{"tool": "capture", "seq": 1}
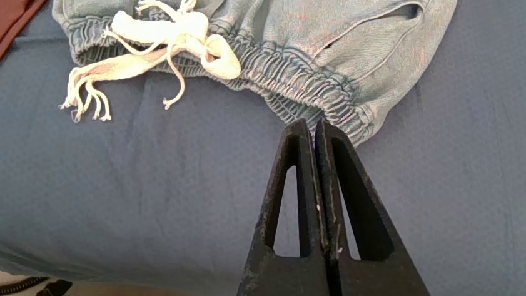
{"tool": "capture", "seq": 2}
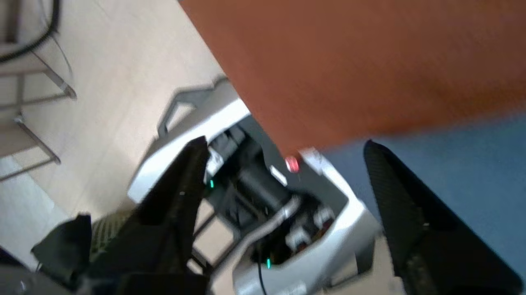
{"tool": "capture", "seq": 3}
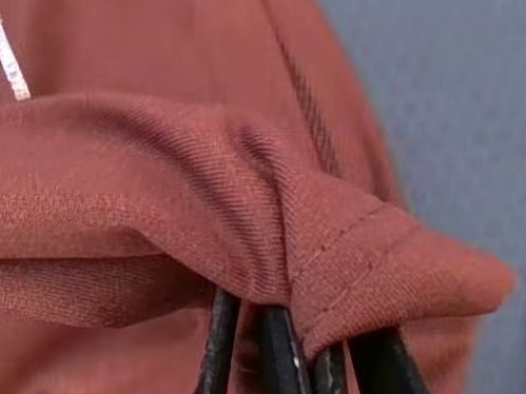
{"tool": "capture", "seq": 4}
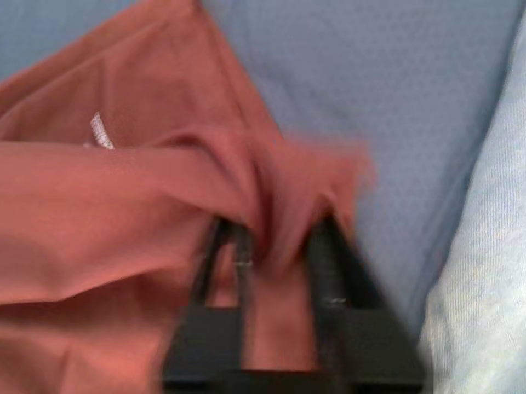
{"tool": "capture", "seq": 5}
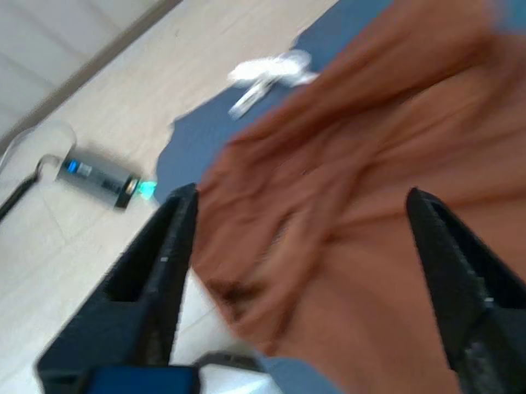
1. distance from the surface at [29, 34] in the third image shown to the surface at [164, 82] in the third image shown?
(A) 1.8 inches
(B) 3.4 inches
A
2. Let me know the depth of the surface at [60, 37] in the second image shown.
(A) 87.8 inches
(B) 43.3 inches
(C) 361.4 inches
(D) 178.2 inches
B
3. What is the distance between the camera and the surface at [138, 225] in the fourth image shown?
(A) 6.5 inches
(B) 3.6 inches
A
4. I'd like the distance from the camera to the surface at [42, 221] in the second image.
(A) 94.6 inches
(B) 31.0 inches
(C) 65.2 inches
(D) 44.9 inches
C
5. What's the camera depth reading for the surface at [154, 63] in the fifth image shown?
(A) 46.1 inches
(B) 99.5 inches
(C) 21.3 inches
A
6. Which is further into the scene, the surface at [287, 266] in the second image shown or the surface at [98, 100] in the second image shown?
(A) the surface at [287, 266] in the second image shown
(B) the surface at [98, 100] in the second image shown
B
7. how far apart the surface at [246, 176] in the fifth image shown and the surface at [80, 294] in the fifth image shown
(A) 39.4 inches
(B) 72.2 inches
A
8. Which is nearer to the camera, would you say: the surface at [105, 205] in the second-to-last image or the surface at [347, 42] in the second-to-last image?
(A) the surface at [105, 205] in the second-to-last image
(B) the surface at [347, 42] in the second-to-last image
A
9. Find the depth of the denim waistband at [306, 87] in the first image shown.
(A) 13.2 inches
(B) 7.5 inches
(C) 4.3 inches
A
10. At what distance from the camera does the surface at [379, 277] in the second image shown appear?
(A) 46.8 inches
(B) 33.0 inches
B
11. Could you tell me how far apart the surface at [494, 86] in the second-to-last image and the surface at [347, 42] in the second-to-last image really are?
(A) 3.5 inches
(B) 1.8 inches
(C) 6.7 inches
A
